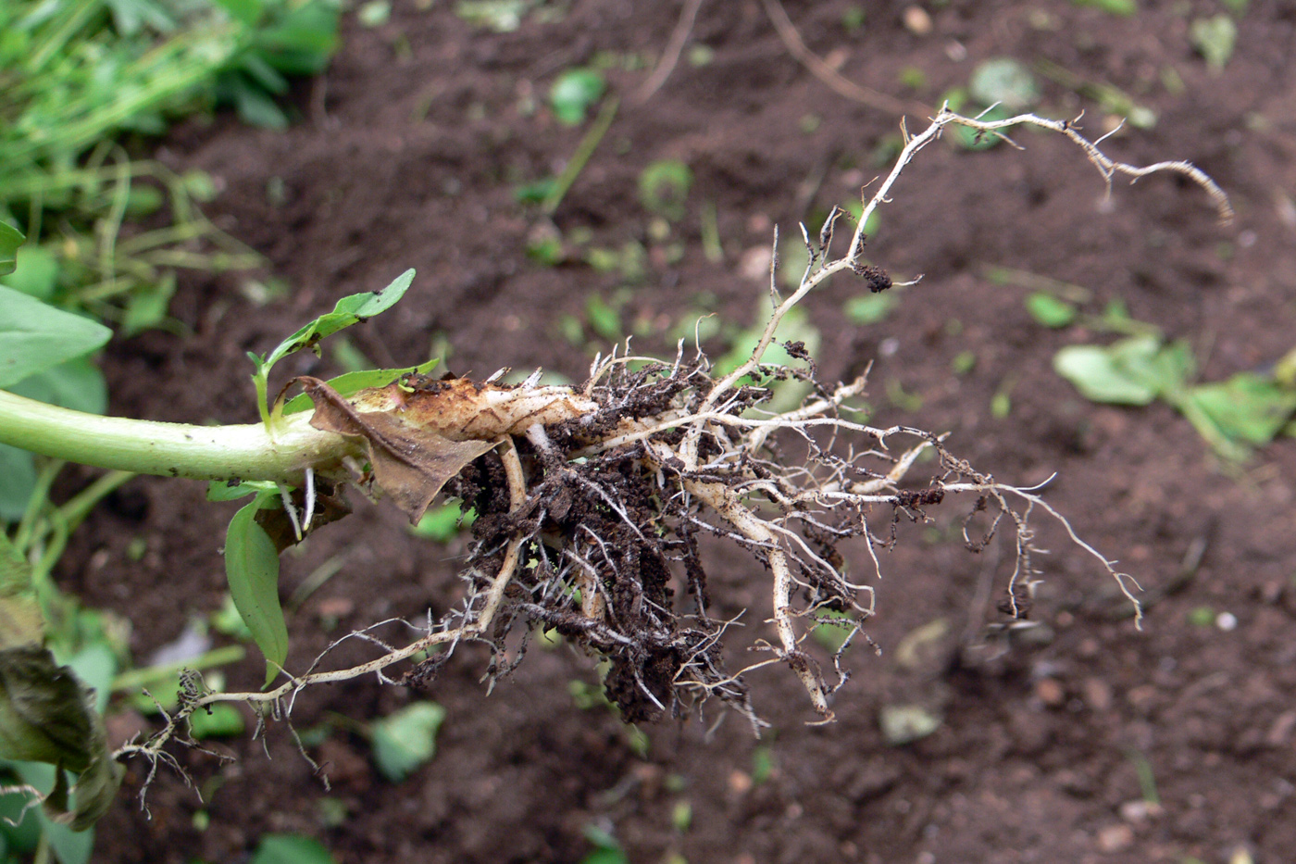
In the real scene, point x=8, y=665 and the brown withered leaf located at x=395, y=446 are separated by 2.8 in, point to point.
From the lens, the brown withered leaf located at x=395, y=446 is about 7.3 in away.
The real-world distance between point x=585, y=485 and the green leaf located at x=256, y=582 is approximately 2.5 in.
